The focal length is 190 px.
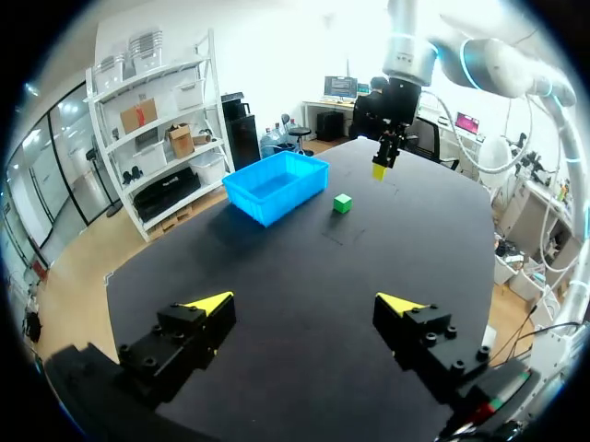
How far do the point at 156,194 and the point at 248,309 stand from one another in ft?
5.592

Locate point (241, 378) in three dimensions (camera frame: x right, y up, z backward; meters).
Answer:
(-0.081, -0.200, -0.183)

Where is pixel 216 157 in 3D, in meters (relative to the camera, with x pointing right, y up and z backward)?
(-0.870, 0.669, -1.706)

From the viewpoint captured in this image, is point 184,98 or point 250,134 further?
point 250,134

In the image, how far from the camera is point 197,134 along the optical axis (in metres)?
1.561

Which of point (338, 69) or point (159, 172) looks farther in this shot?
point (338, 69)

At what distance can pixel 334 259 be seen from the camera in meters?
0.339

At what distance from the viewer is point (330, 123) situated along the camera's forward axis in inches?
106.29

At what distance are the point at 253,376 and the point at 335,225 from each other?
322mm

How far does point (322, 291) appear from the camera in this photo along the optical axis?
11.43 inches

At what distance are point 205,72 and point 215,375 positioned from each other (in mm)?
2211

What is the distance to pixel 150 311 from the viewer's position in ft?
0.792

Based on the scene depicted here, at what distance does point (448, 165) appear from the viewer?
4.396 ft

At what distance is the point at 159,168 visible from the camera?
1206 mm

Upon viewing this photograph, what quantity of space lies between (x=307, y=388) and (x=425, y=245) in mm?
343

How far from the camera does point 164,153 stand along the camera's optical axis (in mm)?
1211

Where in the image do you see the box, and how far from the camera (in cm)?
(250, 195), 37.8 cm

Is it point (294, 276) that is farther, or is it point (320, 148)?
point (320, 148)
